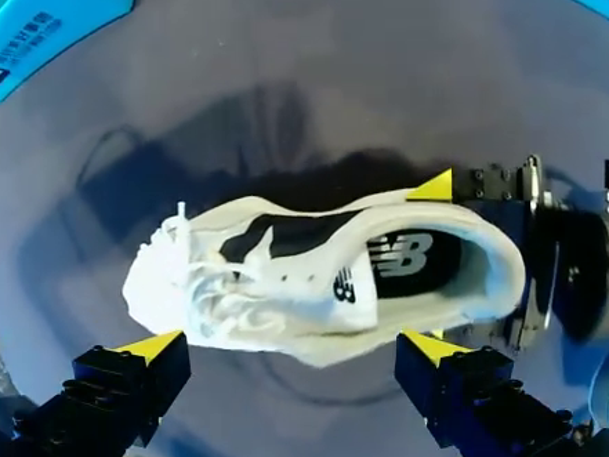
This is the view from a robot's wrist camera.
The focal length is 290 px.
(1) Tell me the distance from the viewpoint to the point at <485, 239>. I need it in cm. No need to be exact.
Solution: The point at <485, 239> sits about 13 cm away.
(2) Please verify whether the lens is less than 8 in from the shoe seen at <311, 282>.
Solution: yep
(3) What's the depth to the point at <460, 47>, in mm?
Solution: About 203 mm.
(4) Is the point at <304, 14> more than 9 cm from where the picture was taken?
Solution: yep
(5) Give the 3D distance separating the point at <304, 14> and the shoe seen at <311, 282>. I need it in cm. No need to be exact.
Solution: roughly 23 cm
